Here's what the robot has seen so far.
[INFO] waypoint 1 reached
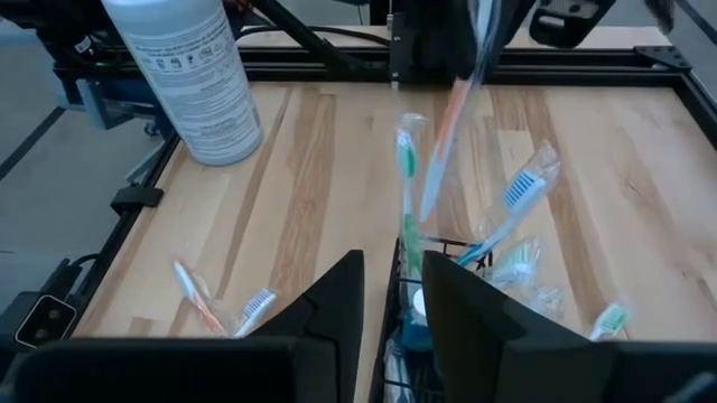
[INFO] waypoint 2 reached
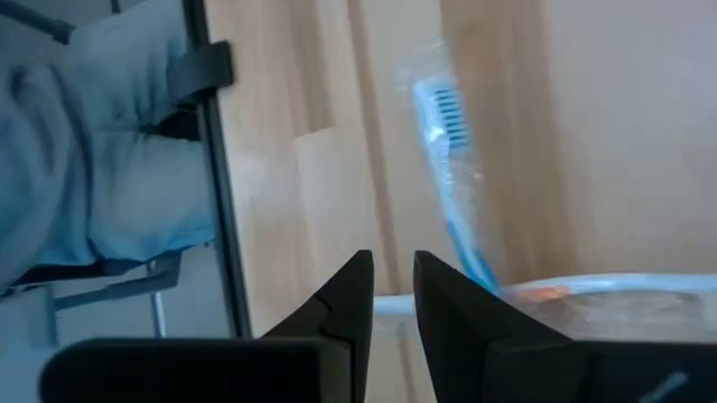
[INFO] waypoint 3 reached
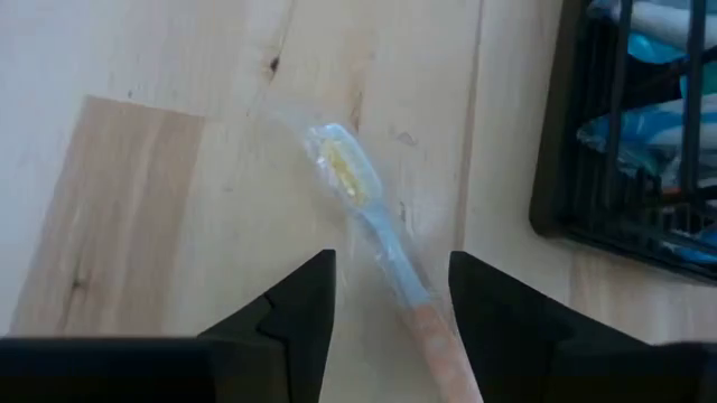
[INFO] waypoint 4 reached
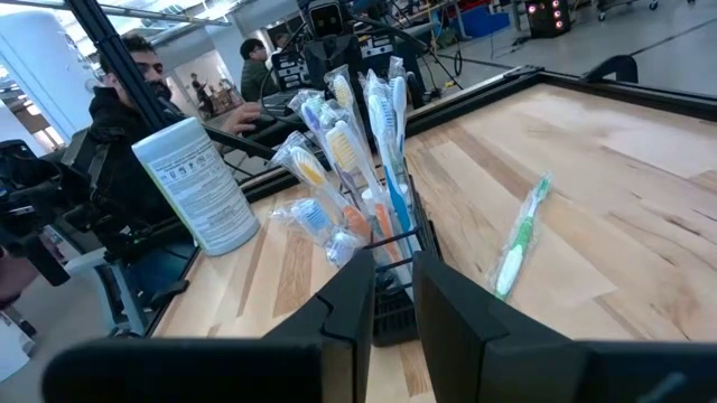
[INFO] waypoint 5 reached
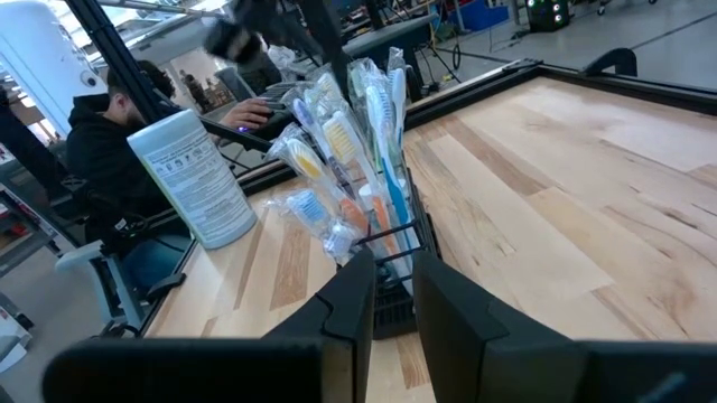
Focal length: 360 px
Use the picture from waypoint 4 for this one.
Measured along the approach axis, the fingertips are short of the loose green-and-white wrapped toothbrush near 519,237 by 225 millimetres.
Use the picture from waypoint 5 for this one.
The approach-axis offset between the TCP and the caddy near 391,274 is 134 millimetres.
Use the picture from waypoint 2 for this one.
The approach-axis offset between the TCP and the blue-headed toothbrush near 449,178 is 56 millimetres.
